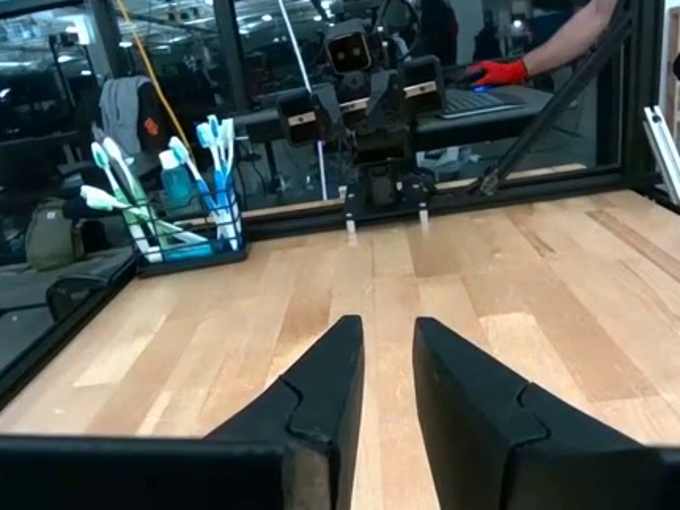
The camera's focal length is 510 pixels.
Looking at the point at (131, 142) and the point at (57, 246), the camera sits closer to the point at (131, 142).
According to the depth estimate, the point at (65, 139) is 127.8 inches from the camera.
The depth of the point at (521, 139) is 27.8 inches.
